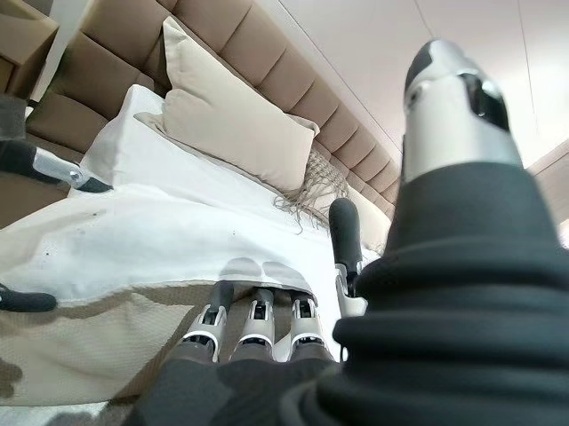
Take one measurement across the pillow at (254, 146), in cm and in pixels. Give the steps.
True size ≈ 57.1 cm
Edge pixels: (170, 80), (302, 183)
Size in the image = √((302 - 170)² + (183 - 80)²) = 167 px
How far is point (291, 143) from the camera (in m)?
1.061
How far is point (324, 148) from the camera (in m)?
1.389
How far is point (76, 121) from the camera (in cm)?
77.0
